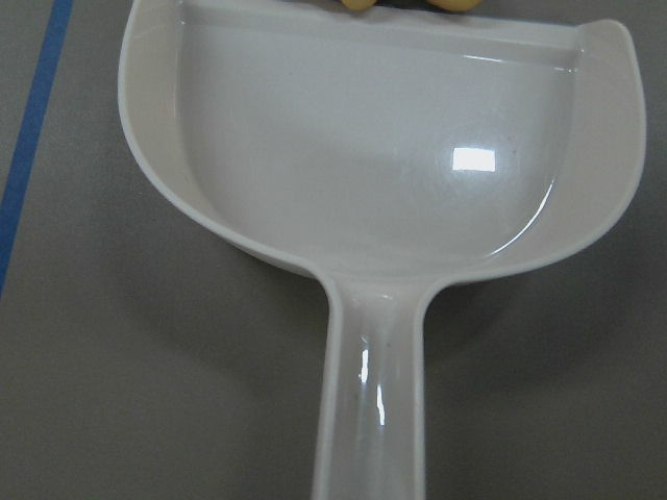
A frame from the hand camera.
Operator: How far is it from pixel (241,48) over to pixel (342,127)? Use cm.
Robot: 6.8 cm
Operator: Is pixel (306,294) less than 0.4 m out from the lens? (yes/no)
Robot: Yes
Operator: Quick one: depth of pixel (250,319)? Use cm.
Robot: 22.0 cm
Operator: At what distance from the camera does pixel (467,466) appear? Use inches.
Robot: 8.3 in
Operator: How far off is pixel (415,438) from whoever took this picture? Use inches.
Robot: 6.0 in
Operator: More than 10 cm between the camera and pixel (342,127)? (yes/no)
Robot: Yes
